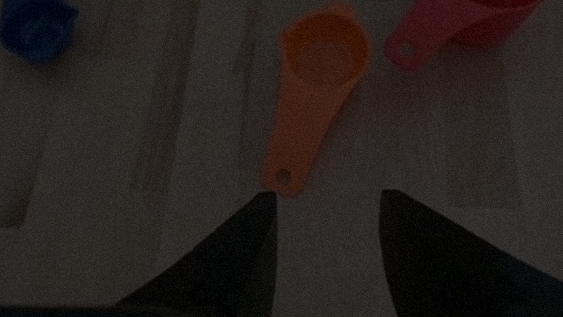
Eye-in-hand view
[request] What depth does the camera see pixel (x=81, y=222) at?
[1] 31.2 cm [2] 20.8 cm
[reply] [1]
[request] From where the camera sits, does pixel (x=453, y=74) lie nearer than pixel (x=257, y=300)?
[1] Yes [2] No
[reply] [2]
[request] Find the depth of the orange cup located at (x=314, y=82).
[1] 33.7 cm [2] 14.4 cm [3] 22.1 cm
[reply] [1]
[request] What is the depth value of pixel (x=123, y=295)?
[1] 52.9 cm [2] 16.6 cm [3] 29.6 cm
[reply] [3]
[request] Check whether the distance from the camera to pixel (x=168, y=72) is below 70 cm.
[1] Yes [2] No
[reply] [1]
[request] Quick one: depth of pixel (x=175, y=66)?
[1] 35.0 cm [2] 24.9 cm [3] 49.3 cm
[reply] [1]
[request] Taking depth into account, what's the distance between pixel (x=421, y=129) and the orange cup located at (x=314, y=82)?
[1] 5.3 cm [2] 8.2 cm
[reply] [2]
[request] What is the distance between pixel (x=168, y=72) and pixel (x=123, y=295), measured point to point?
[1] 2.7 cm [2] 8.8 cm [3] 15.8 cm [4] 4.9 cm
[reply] [3]
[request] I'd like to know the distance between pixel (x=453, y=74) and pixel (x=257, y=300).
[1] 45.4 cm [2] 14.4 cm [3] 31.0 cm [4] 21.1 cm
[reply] [3]
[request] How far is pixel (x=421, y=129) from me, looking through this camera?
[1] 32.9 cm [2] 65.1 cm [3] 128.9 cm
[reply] [1]
